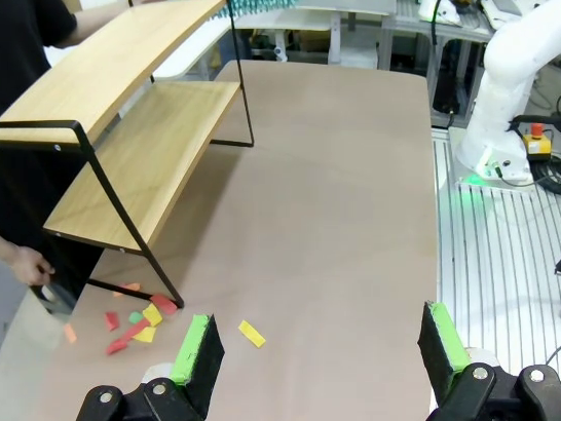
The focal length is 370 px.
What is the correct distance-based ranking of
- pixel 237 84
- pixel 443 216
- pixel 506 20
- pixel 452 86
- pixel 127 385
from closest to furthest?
1. pixel 127 385
2. pixel 237 84
3. pixel 443 216
4. pixel 506 20
5. pixel 452 86

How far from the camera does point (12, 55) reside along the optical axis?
521 mm

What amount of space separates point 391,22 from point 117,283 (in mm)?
1805

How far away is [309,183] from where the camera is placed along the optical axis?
0.730m

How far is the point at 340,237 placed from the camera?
63.9cm

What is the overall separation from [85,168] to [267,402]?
1.530 ft

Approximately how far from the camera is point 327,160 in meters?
0.768

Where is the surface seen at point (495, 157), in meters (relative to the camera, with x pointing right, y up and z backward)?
(0.554, 0.136, -0.845)

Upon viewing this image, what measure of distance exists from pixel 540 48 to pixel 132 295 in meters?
0.916

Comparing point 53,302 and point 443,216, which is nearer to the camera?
point 443,216

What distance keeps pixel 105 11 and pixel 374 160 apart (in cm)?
71.5

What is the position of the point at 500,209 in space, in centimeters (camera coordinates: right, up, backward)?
(55.2, 0.0, -82.5)

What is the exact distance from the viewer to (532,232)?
767mm

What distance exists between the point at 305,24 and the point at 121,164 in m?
1.630

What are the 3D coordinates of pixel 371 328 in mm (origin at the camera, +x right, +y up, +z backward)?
(135, -176, -527)

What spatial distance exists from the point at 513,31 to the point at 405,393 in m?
0.724

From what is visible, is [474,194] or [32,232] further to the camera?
[474,194]

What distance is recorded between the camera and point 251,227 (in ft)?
2.195

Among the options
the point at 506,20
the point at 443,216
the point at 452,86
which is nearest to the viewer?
the point at 443,216

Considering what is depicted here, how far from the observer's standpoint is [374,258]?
1.991ft

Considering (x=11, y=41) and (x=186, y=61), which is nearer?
(x=11, y=41)

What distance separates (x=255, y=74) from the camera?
1032 millimetres

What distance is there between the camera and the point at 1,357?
4.190ft
